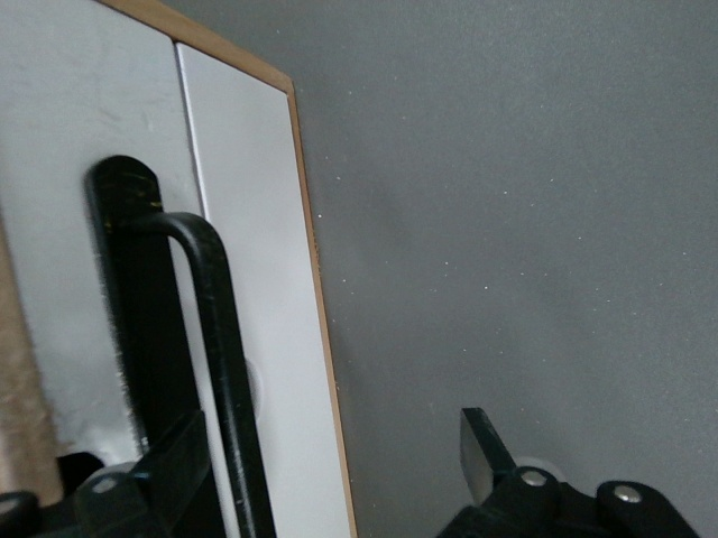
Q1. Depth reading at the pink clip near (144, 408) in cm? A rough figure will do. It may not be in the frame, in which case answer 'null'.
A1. null

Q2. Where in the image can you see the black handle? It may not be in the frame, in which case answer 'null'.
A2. (213, 336)

